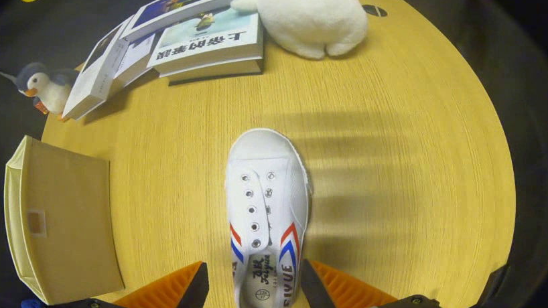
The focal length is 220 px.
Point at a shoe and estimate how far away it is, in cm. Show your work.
Location: (266, 173)
Opposite edges: (230, 234), (305, 228)
Span in pixels = √((305 − 230)² + (234 − 228)²) = 75 px
True span ≈ 7.5 cm
Distance from the camera = focal length × true span ÷ span in pixels = 220 × 7.5 ÷ 75 = 22.0 cm
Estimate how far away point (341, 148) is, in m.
0.255
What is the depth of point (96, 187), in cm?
31.0
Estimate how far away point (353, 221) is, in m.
0.239
